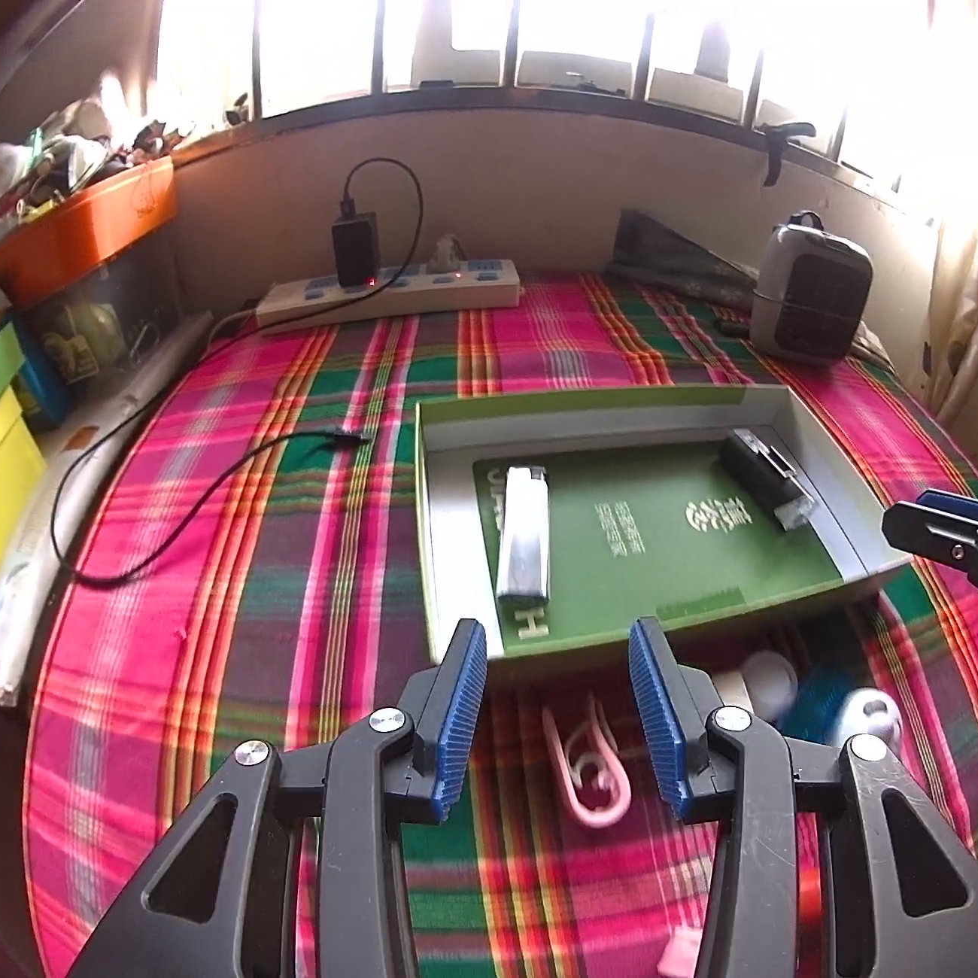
Trimming one side off the image so that the part of the shallow green-rimmed box at (653, 531) is cut out, which side goes, the left or right?
Answer:
right
If they were matching objects, which would take up fewer pixels in this wrist-camera shot, the white power strip or the silver lighter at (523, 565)?
Answer:
the white power strip
If two balls were rolled at equal speed straight from the camera, one to the silver lighter and one to the white power strip, which object would be hit later, the silver lighter or the white power strip?
Answer:
the white power strip
